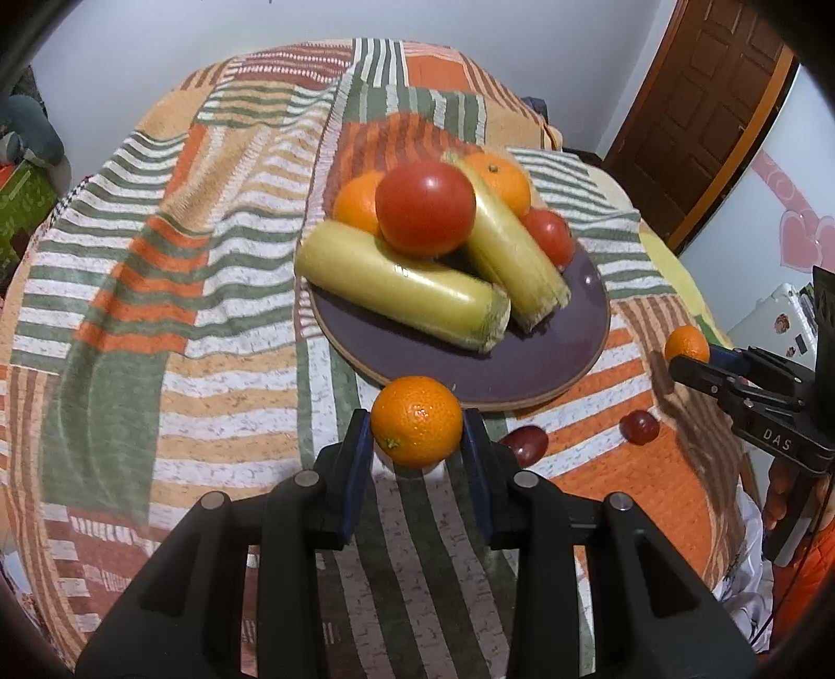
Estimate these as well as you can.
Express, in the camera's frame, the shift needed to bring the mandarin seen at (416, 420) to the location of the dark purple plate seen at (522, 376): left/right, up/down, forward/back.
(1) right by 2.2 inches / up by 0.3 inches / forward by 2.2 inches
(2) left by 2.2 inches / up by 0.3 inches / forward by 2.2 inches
1
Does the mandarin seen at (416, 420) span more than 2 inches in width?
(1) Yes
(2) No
2
